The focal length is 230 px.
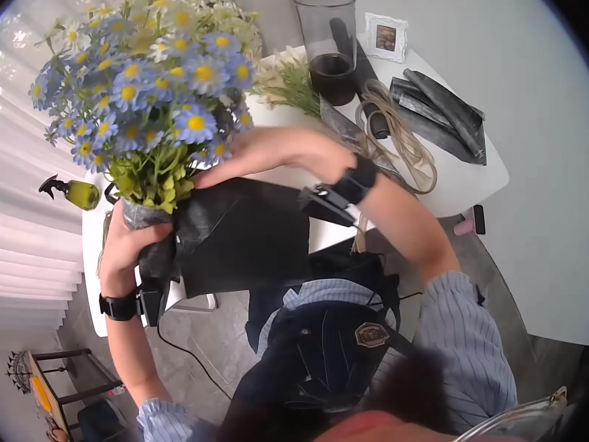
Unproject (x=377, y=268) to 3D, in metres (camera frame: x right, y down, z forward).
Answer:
(0.216, 0.120, 0.550)

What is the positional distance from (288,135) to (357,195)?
0.091 m

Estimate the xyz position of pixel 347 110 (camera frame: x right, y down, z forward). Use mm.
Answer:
(120, -240, 444)

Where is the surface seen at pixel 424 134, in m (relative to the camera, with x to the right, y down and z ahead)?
(0.277, -0.183, 0.396)

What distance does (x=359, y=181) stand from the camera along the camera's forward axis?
8.38 inches

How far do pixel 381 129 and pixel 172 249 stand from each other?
41.5 centimetres

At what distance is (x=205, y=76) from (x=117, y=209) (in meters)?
0.208

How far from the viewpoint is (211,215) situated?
249 millimetres

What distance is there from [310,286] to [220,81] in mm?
449

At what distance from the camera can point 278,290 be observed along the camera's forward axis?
504mm

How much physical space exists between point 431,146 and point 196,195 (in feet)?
1.448

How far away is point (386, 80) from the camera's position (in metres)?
0.439

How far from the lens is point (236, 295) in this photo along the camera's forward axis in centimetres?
113.5

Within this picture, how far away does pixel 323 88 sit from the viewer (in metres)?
0.469

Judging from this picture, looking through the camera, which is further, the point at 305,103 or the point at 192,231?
the point at 305,103

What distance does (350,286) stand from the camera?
45.6 centimetres

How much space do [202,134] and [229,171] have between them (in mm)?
102

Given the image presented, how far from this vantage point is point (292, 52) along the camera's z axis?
1.463 feet

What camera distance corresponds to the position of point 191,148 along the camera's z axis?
0.164 metres
